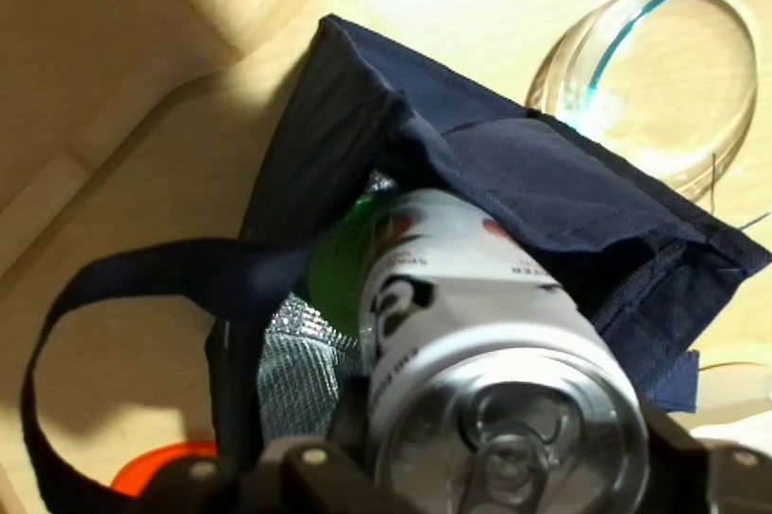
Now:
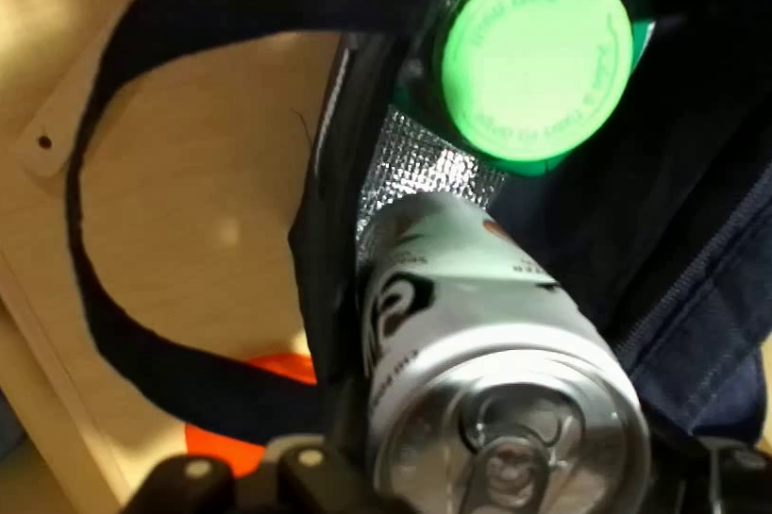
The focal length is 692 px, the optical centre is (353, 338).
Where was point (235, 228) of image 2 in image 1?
[156, 334]
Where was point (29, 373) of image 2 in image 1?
out of view
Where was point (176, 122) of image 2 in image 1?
[106, 245]
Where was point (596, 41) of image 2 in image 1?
hidden
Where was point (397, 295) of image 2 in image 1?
moved
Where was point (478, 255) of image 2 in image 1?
moved
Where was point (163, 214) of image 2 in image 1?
[91, 320]
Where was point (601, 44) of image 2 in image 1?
hidden
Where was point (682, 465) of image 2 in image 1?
on the gripper
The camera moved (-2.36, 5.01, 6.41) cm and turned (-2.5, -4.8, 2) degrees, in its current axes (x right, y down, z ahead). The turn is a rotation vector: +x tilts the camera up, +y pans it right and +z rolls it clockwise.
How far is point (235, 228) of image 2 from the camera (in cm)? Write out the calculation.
In image 1: (156, 334)
Lens distortion: small
With the camera's turn undone = (156, 334) rotated by (2.5, 4.8, -2) degrees = (217, 310)
Disparity in y = 310 - 228 = 82 px
Pixels from centre = 310 - 338 = -28 px
Depth = (focal length * move down - pixels from centre * move ahead) / disparity = (692 * 5.01 - (-28) * 6.41) / 82 = (3466.92 - (-179.48)) / 82 = 3646.4 / 82 = 44.5 cm
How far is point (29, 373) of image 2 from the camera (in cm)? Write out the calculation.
In image 1: out of view, so can't triangulate
Depth ≈ 56.3 cm
